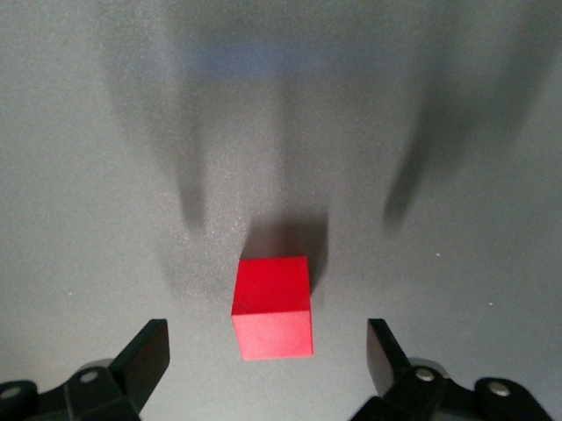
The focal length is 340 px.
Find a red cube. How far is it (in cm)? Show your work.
Position in the image: (272, 317)
Endpoints: (268, 259), (274, 358)
Span in the image = sqrt((274 - 268)^2 + (358 - 259)^2) = 99 px
Real span: about 4.7 cm
Distance = focal length * real span / span in the image = 340 * 4.7 / 99 = 16.1 cm
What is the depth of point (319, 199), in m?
0.15
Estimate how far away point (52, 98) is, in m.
0.12
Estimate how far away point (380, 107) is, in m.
0.13
